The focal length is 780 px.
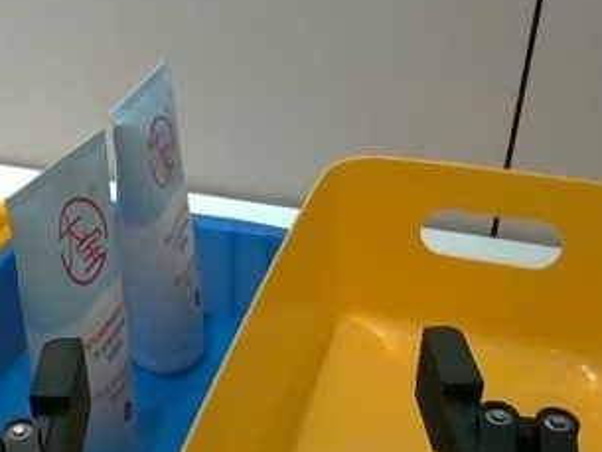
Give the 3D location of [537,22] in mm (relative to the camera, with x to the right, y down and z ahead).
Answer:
(164, -142, 568)

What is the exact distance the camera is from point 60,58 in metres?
0.644

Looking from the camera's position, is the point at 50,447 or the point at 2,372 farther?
the point at 2,372

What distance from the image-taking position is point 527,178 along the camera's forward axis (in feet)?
1.481

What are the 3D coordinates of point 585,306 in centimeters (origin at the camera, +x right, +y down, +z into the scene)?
(16.9, 4.9, 47.9)

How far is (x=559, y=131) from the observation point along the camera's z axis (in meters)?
0.601

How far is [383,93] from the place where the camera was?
611 millimetres

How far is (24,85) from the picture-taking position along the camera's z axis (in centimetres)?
66.2

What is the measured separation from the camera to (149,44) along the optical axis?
0.624 m

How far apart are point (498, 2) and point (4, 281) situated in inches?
15.08

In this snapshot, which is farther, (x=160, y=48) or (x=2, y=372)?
(x=160, y=48)

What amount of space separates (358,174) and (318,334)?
100 millimetres

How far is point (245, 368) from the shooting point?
1.086ft

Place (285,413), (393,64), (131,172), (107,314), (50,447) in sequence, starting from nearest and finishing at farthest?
(50,447) → (107,314) → (131,172) → (285,413) → (393,64)

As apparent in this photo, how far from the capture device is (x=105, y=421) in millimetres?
351

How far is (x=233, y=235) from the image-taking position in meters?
0.481

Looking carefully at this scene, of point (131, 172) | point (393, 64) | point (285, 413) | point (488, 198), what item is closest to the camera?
point (131, 172)

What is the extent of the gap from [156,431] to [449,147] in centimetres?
33.1

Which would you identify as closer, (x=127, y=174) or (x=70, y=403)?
(x=70, y=403)

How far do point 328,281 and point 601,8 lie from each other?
0.878 feet

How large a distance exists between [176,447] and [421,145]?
0.325 meters

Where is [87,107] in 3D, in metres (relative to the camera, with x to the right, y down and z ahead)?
(-0.185, -0.102, 0.662)

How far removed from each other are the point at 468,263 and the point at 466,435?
1.095 ft
